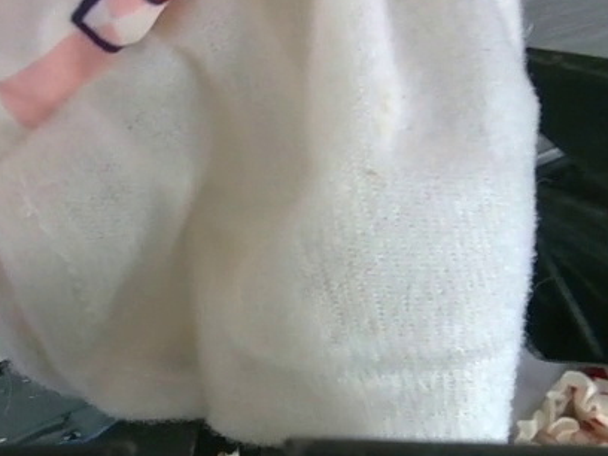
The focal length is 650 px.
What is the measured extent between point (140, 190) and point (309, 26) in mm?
26

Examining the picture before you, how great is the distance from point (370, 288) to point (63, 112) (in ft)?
0.132

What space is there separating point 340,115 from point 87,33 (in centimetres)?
2.9

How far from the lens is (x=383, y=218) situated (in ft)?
0.243

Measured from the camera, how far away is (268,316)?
73 mm

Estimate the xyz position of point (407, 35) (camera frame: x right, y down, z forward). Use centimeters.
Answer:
(1.2, -2.3, 7.9)

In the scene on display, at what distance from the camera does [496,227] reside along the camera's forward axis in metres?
0.080

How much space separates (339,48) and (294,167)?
0.014 m

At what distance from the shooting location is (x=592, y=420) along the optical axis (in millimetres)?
777

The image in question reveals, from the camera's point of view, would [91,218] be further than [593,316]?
No

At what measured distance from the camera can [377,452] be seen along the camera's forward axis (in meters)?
0.034

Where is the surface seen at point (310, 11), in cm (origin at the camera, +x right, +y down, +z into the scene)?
(0.1, -2.4, 7.3)

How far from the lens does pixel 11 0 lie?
68 mm

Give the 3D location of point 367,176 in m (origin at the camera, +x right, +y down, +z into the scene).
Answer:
(0.007, -0.006, 0.074)

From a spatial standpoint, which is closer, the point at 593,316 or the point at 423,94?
the point at 423,94

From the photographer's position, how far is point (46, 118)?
0.072 meters

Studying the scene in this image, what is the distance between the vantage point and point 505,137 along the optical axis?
0.082m

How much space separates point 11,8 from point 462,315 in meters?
0.061

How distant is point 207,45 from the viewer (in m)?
0.073

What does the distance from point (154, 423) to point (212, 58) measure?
0.047 m
